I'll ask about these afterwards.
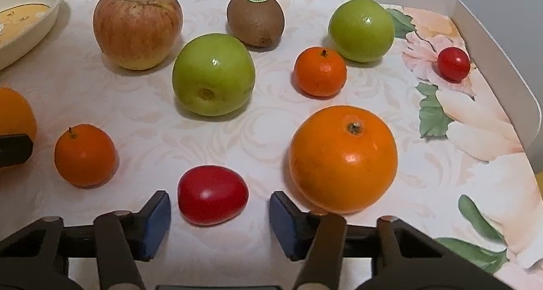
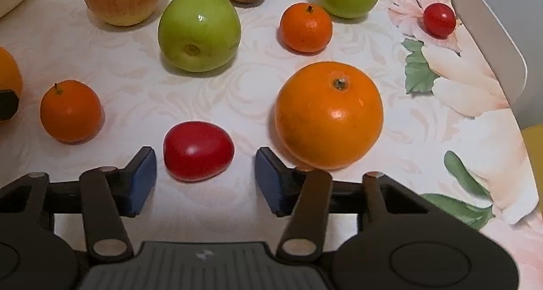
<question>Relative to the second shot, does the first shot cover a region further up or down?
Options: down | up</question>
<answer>up</answer>
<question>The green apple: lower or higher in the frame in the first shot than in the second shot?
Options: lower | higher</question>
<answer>lower</answer>
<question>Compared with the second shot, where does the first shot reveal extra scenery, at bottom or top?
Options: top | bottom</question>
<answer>top</answer>
